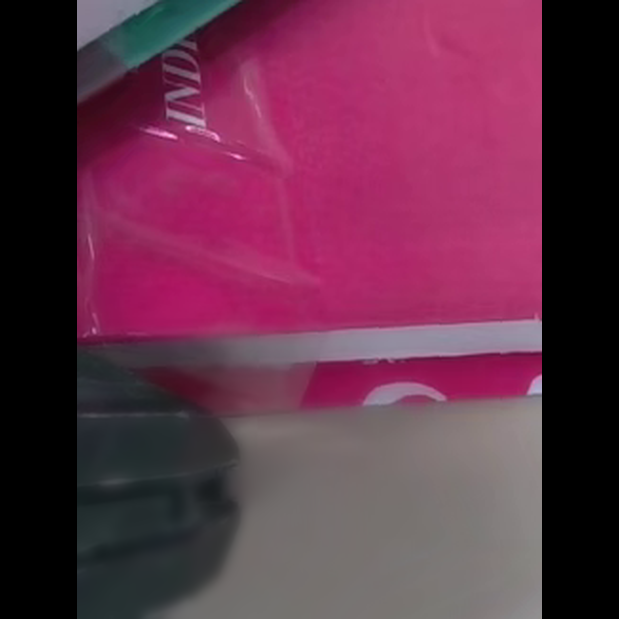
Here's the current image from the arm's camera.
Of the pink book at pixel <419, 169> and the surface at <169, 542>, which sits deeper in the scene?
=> The pink book at pixel <419, 169>
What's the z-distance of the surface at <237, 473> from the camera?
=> About 0.102 meters
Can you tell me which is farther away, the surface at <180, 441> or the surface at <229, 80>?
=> The surface at <229, 80>
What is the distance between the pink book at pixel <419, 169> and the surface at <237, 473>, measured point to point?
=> About 0.048 meters
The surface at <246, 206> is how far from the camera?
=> About 0.096 meters
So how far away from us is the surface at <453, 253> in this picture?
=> About 0.097 meters
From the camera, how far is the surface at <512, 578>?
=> About 0.101 meters
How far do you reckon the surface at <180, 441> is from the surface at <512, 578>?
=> About 0.056 meters
